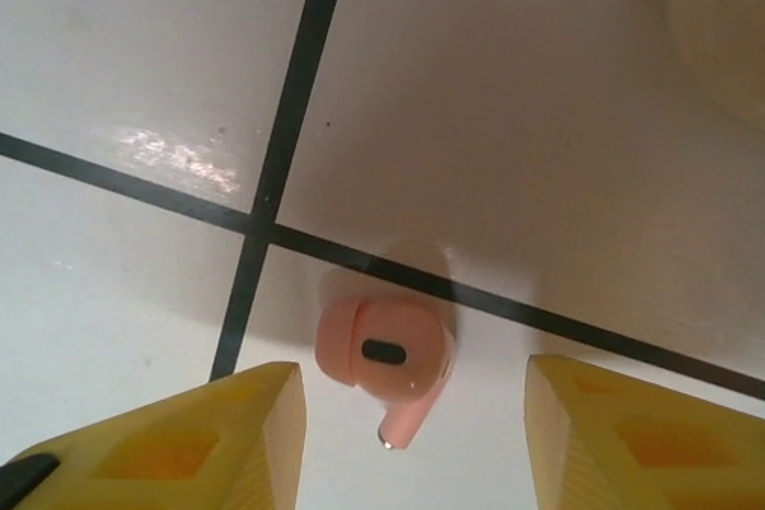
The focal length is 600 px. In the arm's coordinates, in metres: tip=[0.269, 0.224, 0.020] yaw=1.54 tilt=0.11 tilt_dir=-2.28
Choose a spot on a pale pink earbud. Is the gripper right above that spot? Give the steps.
Pale pink earbud: pixel (387, 345)
Where the gripper would land: (411, 390)
Offset right in the image: about -0.003 m
Offset up in the image: about 0.011 m
Image right, in the arm's axes = (cos(yaw), sin(yaw)) = (cos(1.54), sin(1.54)) = (0.031, 1.000)
Image up, in the arm's axes = (-sin(yaw), cos(yaw)) = (-1.000, 0.031)
Move = offset right * image right + offset up * image up = -0.003 * (0.031, 1.000) + 0.011 * (-1.000, 0.031) = (-0.011, -0.003) m
New position = tip + move = (0.269, 0.224) + (-0.011, -0.003) = (0.258, 0.221) m
Distance to move = sqrt((-0.011)^2 + (-0.003)^2) = 0.011 m
Lined up (within 0.02 m)? 0.011 < 0.02, so yes
